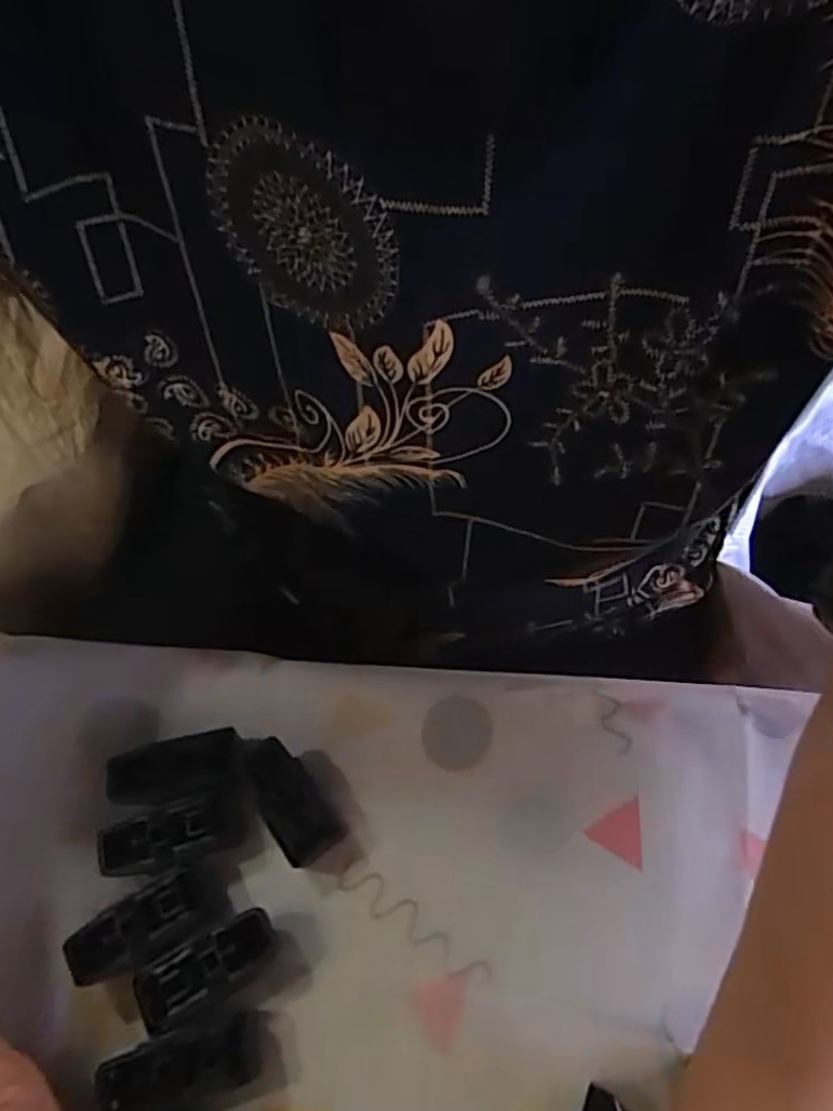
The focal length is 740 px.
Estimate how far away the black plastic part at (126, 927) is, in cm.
27.8
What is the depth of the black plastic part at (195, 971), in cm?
27.3
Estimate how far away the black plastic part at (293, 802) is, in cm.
30.5
